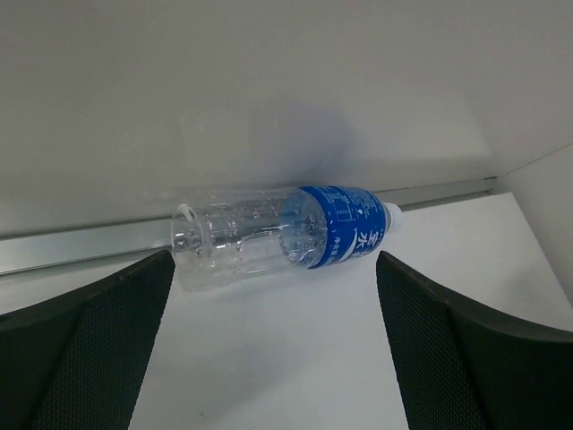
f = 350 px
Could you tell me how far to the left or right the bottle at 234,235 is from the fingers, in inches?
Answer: 1.4 to the left
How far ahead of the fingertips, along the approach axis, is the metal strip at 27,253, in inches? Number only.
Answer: 1.1
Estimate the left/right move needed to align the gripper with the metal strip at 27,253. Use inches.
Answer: 5.6 to the left
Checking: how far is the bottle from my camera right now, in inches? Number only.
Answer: 10.9
